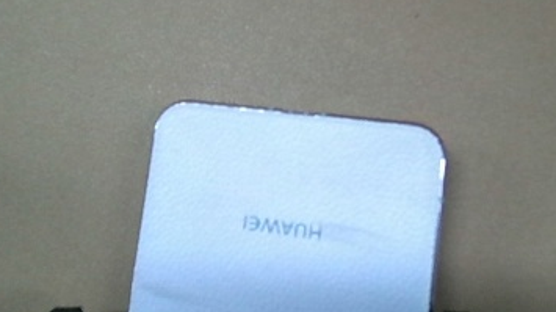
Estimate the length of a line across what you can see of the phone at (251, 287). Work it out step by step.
Physical size ≈ 7.3 cm
Endpoints: (133, 274), (431, 308)
Size in pixels = sqrt((431 - 133)^2 + (308 - 274)^2) = 300 px
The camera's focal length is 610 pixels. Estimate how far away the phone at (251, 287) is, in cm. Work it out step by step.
Depth = focal length * physical size / size in pixels = 610 * 7.3 / 300 = 14.8 cm
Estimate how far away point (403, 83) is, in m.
0.169
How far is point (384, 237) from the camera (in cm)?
14.6
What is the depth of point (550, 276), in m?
0.157
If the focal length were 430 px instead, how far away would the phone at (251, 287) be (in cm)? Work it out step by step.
Depth = focal length * physical size / size in pixels = 430 * 7.3 / 300 = 10.5 cm
